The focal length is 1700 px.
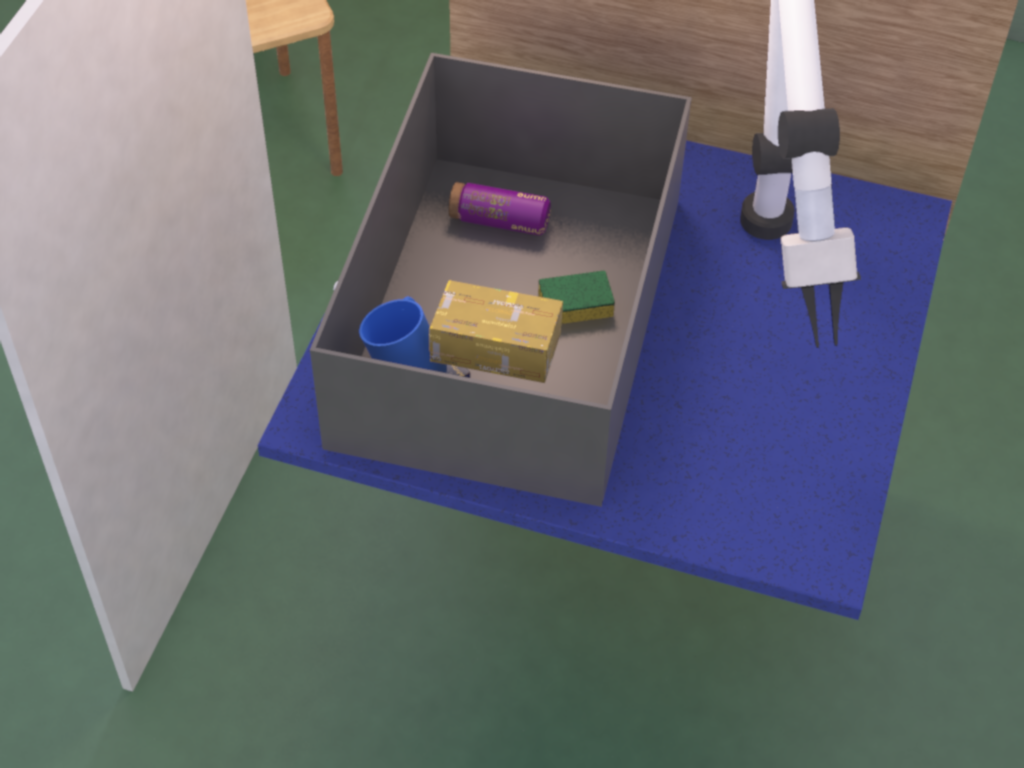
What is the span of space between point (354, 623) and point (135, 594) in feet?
1.43

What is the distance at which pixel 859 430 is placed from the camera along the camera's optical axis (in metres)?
2.42

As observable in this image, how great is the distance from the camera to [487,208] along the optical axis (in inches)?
102.56

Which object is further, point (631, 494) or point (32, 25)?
point (631, 494)

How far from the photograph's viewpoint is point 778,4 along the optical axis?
7.928 feet

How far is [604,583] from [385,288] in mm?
1011

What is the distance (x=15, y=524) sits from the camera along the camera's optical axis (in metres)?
3.39

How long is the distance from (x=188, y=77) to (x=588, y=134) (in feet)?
2.13

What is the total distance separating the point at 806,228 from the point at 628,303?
0.38 m

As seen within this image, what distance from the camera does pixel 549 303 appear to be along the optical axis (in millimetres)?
2294

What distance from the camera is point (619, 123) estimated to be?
2.59 metres

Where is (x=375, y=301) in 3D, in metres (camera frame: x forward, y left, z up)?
(2.504, 0.201, 0.122)

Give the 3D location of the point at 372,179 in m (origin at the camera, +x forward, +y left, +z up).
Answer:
(4.003, 0.329, 0.482)

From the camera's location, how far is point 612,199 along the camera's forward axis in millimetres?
2689

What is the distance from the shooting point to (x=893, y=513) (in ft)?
11.28

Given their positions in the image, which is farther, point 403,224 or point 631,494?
point 403,224

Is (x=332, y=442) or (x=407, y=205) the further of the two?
(x=407, y=205)

